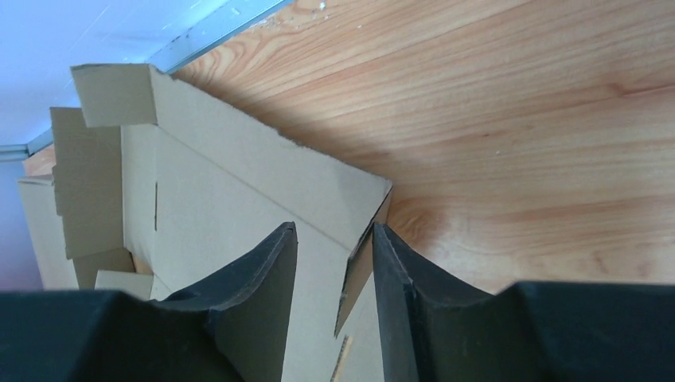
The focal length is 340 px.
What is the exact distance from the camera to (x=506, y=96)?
0.15 m

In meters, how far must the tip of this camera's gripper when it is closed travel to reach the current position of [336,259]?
0.08

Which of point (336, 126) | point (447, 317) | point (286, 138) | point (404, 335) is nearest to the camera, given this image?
point (447, 317)

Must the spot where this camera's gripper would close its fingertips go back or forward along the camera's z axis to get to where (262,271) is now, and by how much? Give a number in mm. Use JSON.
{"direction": "back", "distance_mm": 60}

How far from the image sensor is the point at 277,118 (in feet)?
0.76

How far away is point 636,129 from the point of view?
12.2cm

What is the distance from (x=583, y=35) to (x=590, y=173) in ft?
0.17

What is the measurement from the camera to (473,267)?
16.9 centimetres

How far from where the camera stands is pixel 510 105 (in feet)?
0.48

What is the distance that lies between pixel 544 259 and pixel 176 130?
30.1cm

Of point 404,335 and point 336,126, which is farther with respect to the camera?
point 336,126

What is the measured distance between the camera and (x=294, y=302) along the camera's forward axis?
258 millimetres

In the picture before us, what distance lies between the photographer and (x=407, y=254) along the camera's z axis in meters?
0.10

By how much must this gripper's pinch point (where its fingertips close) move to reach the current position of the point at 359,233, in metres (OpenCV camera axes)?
(0.021, 0.009, 0.056)

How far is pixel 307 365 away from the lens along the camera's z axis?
0.862 feet

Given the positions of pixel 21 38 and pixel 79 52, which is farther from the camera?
pixel 79 52

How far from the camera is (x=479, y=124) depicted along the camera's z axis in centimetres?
15.4

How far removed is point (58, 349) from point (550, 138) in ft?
0.53

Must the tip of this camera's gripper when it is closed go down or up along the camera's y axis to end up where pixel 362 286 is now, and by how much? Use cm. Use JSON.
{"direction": "down", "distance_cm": 4.2}

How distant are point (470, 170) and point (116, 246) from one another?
454mm

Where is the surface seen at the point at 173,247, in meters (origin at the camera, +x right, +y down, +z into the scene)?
(-0.172, 0.062, 0.363)

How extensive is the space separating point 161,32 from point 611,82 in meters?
0.33

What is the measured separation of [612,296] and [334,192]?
180 mm

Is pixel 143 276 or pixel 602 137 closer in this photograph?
pixel 602 137

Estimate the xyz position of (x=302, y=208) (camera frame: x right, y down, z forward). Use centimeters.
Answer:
(-2.2, 1.3, 23.2)

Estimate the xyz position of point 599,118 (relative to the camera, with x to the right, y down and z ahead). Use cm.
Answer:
(10.1, -2.7, 12.8)

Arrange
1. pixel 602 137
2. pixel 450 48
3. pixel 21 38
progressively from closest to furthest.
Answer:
pixel 602 137
pixel 450 48
pixel 21 38
